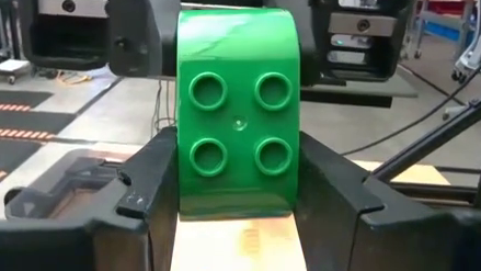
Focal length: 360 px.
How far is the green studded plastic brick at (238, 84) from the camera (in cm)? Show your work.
True size ≈ 5.6 cm
Opposite edges: (237, 10), (240, 217)
Size in the image = sqrt((240 - 237)^2 + (217 - 10)^2) = 207 px
Depth = focal length * true size / size in the image = 360 * 5.6 / 207 = 9.7 cm
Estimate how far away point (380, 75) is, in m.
0.181
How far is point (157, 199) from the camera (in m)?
0.068
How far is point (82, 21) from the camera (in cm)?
17.0
